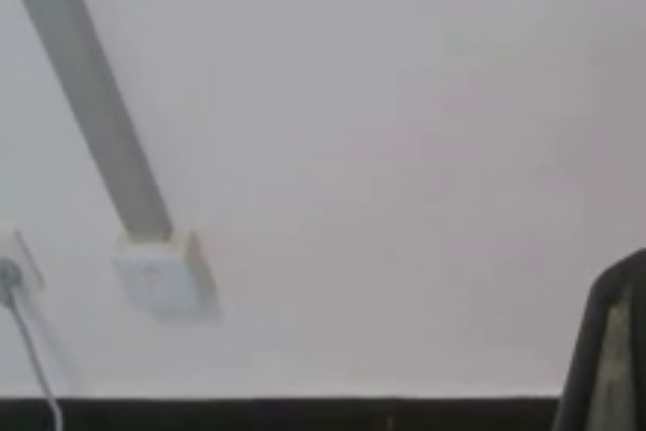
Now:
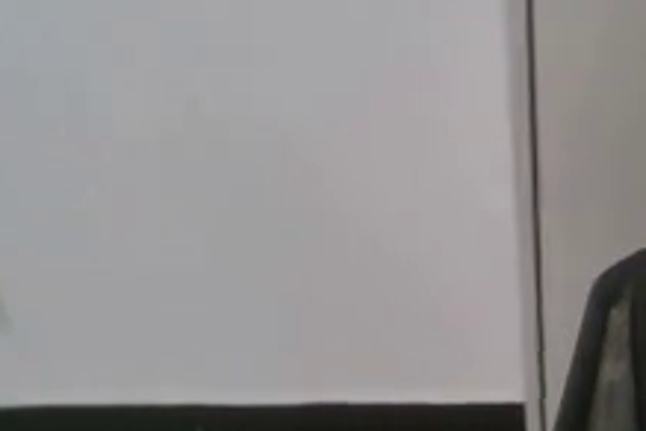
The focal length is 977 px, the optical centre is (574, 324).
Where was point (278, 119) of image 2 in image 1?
[538, 114]
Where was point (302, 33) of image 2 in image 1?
[579, 29]
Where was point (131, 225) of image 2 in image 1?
[368, 220]
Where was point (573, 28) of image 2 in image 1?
out of view
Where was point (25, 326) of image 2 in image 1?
[242, 319]
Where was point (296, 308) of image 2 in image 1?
[514, 303]
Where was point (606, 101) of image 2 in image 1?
out of view
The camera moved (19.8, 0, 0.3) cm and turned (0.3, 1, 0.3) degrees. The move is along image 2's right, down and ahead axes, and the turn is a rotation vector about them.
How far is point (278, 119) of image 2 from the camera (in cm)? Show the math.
In image 1: (538, 114)
Lens distortion: small
Without the rotation = (538, 114) rotated by (-0.3, -1, -0.3) degrees = (520, 119)
Parallax in x = 520 - 278 = 242 px
Pixels from centre = 520 - 574 = -54 px
Depth = (focal length · move right - pixels from centre · move ahead) / parallax = (977 · 19.8 - (-54) · 0.3) / 242 = (19344.6 - (-16.2)) / 242 = 19360.8 / 242 = 80.0 cm
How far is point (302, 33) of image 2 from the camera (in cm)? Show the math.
In image 1: (579, 29)
Lens distortion: small
Without the rotation = (579, 29) rotated by (-0.3, -1, -0.3) degrees = (560, 35)
Parallax in x = 560 - 302 = 258 px
Pixels from centre = 560 - 574 = -14 px
Depth = (focal length · move right - pixels from centre · move ahead) / parallax = (977 · 19.8 - (-14) · 0.3) / 258 = (19344.6 - (-4.2)) / 258 = 19348.8 / 258 = 75.0 cm
